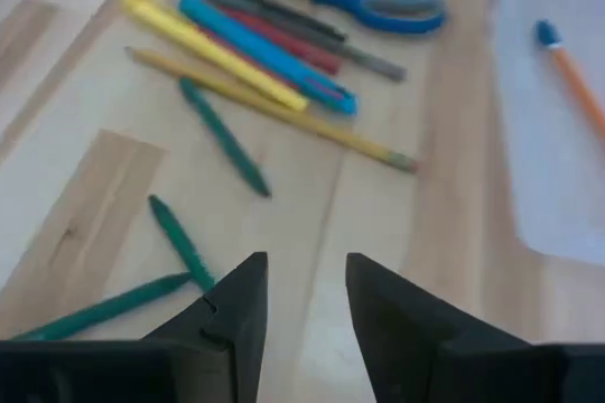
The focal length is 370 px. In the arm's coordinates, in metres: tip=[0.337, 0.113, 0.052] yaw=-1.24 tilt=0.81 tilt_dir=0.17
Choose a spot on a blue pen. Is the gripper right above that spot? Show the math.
Blue pen: pixel (318, 87)
Where the gripper would land: (270, 305)
Gap right in the image ≈ 0.027 m
Gap up in the image ≈ 0.128 m
Image right, in the arm's axes = (cos(yaw), sin(yaw)) = (cos(-1.24), sin(-1.24)) = (0.325, -0.946)
Image up, in the arm's axes = (-sin(yaw), cos(yaw)) = (0.946, 0.325)
Move = gap right · image right + gap up · image up = 0.027 · (0.325, -0.946) + 0.128 · (0.946, 0.325) = (0.130, 0.016) m
Goal = tip + move = (0.337, 0.113) + (0.130, 0.016) = (0.467, 0.129) m
Distance to move = √(0.130² + 0.016²) = 0.131 m
Lined up (within 0.02 m)? 0.131 ≥ 0.02, so no
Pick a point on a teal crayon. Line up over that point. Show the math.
Teal crayon: pixel (243, 162)
Where the gripper would land: (270, 305)
Gap right in the image ≈ -0.016 m
Gap up in the image ≈ 0.076 m
Image right, in the arm's axes = (cos(yaw), sin(yaw)) = (cos(-1.24), sin(-1.24)) = (0.325, -0.946)
Image up, in the arm's axes = (-sin(yaw), cos(yaw)) = (0.946, 0.325)
Move = gap right · image right + gap up · image up = -0.016 · (0.325, -0.946) + 0.076 · (0.946, 0.325) = (0.067, 0.040) m
Goal = tip + move = (0.337, 0.113) + (0.067, 0.040) = (0.404, 0.153) m
Distance to move = √(0.067² + 0.040²) = 0.078 m
Lined up to begin with (within 0.02 m)? 0.078 ≥ 0.02, so no
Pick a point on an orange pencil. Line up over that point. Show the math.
Orange pencil: pixel (547, 34)
Where the gripper would land: (270, 305)
Gap right in the image ≈ 0.213 m
Gap up in the image ≈ 0.209 m
Image right, in the arm's axes = (cos(yaw), sin(yaw)) = (cos(-1.24), sin(-1.24)) = (0.325, -0.946)
Image up, in the arm's axes = (-sin(yaw), cos(yaw)) = (0.946, 0.325)
Move = gap right · image right + gap up · image up = 0.213 · (0.325, -0.946) + 0.209 · (0.946, 0.325) = (0.267, -0.134) m
Goal = tip + move = (0.337, 0.113) + (0.267, -0.134) = (0.604, -0.021) m
Distance to move = √(0.267² + (-0.134)²) = 0.299 m
Lined up to begin with (within 0.02 m)? 0.299 ≥ 0.02, so no
